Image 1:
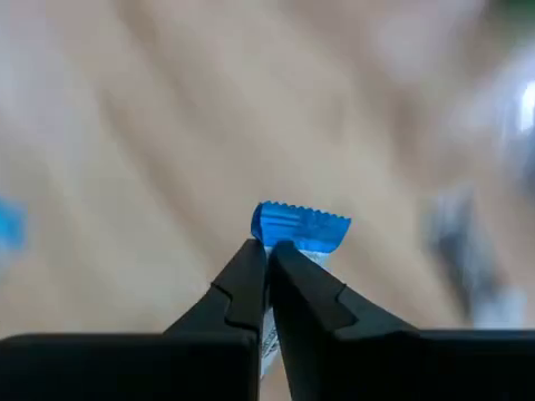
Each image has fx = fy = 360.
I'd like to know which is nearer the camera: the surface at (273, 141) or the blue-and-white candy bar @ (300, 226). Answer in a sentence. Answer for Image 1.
It looks like the blue-and-white candy bar @ (300, 226) is nearer.
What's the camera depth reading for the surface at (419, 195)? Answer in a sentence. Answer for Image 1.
The surface at (419, 195) sits about 24.2 cm away.
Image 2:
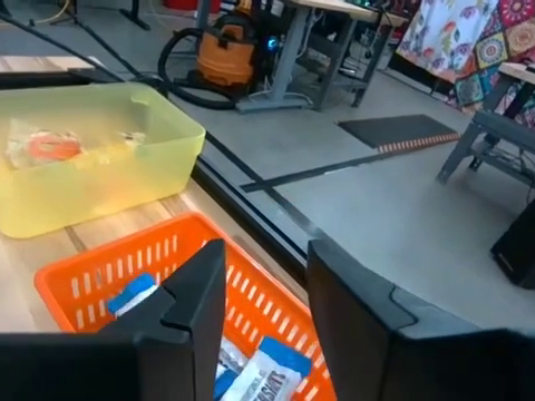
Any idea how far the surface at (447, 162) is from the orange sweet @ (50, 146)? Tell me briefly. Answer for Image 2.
Roughly 279.3 cm.
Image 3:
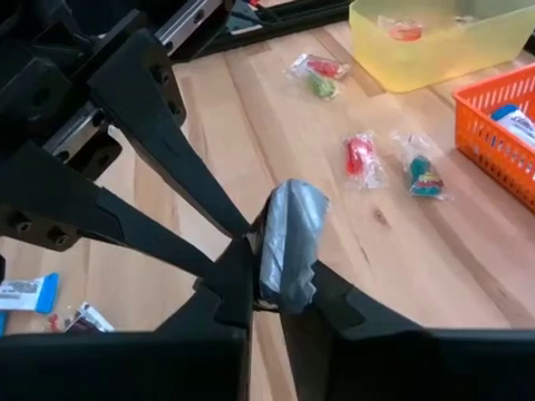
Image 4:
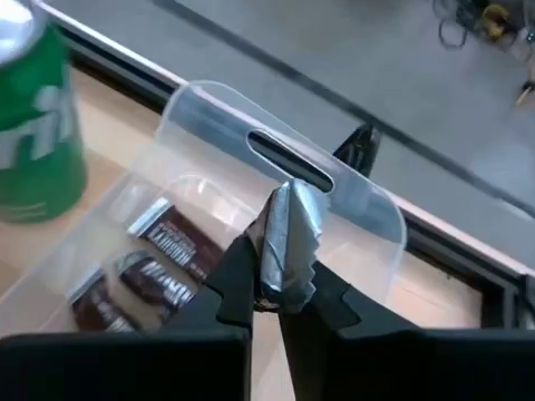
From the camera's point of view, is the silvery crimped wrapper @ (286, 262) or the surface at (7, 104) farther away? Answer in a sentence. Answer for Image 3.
That would be the surface at (7, 104).
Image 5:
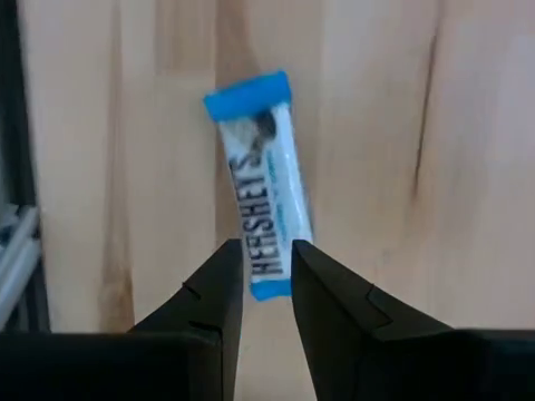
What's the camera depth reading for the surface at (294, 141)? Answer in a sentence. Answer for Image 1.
Its depth is about 24.1 cm.
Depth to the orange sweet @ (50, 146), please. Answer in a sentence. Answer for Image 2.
The orange sweet @ (50, 146) sits about 33.7 cm away.
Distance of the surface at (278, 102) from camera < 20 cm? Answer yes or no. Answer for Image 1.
No.
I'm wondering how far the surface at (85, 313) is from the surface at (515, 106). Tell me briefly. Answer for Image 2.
Roughly 300.7 cm.
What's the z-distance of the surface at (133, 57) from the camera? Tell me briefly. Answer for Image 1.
24.3 cm.
